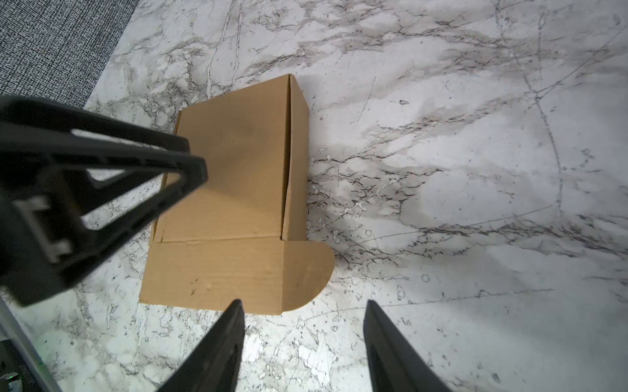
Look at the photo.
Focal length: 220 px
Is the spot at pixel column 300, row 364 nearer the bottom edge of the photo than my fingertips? yes
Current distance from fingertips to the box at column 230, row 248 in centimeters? 10.5
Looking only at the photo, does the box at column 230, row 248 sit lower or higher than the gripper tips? higher
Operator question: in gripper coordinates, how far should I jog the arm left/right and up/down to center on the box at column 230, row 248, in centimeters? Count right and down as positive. -5.9, 3.5
